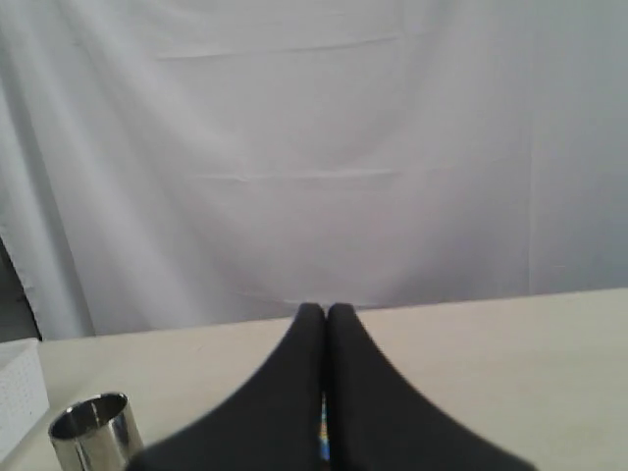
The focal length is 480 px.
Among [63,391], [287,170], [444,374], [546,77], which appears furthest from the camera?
[287,170]

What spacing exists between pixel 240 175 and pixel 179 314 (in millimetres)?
361

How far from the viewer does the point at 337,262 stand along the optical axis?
102.9 cm

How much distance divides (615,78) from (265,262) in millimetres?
731

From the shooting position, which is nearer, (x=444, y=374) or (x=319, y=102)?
(x=444, y=374)

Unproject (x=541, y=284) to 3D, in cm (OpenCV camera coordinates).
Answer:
(43.3, 12.9, 92.6)

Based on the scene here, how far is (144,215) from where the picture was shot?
1069 millimetres

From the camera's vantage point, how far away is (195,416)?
0.55 metres

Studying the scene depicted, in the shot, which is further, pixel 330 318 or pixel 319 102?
pixel 319 102

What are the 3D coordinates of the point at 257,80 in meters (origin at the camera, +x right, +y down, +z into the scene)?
(-0.112, -0.272, 0.976)

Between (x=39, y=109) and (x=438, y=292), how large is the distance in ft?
2.96

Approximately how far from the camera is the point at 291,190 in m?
1.01

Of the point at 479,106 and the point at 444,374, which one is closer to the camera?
the point at 444,374

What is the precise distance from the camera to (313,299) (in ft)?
3.48

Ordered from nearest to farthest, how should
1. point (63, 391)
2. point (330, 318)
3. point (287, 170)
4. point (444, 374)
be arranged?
point (330, 318) → point (444, 374) → point (63, 391) → point (287, 170)

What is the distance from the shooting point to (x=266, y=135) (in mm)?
997

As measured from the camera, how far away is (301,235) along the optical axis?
1.03 m

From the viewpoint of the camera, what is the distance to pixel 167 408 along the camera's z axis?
1.881ft

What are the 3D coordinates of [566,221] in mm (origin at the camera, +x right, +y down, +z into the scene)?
(456, 9, 877)

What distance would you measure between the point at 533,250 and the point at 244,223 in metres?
0.58

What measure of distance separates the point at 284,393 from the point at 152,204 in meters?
1.05

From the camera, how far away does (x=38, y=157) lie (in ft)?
3.41

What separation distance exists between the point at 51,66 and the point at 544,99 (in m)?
0.95
